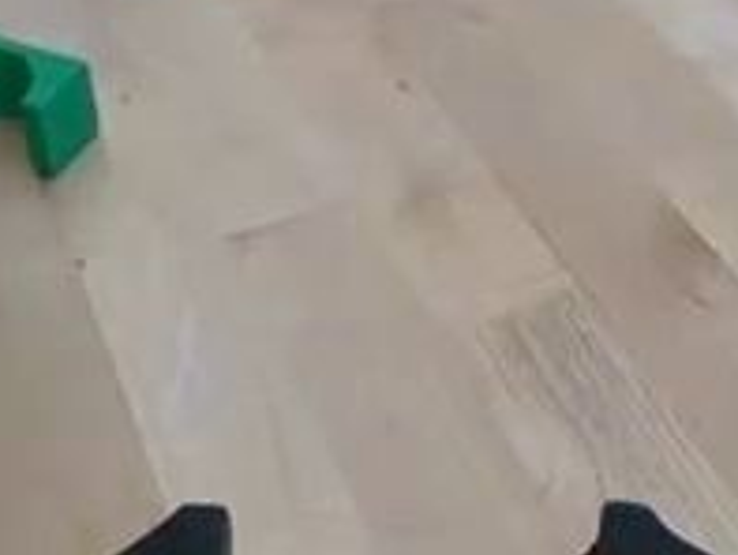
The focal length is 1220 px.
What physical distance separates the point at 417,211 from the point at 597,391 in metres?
0.090

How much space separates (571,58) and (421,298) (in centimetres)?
13.6

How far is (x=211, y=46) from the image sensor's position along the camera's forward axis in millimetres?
466

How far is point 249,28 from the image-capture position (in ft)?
1.557

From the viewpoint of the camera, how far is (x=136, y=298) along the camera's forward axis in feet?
1.222

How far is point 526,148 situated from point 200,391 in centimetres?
14.9

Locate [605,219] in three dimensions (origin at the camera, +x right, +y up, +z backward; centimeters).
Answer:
(7.5, 1.8, -39.8)

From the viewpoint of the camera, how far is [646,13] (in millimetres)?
481

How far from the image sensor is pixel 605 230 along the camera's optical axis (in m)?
0.394

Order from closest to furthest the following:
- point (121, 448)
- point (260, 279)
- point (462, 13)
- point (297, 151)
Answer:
point (121, 448)
point (260, 279)
point (297, 151)
point (462, 13)

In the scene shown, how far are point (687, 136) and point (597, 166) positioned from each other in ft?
0.119

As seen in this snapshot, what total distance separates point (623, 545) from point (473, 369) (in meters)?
0.254

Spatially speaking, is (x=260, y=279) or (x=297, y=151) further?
(x=297, y=151)

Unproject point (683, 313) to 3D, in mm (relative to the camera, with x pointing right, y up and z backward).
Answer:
(93, -11, -368)

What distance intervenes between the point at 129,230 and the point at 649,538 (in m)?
0.315

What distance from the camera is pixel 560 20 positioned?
0.478 meters

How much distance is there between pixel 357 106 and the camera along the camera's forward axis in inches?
17.32

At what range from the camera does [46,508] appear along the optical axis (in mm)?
317

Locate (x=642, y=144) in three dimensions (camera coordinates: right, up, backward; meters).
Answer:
(0.093, 0.045, -0.424)

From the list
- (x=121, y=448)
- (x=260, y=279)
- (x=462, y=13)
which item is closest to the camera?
(x=121, y=448)

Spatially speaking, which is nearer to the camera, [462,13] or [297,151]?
[297,151]

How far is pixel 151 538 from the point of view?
0.093 meters
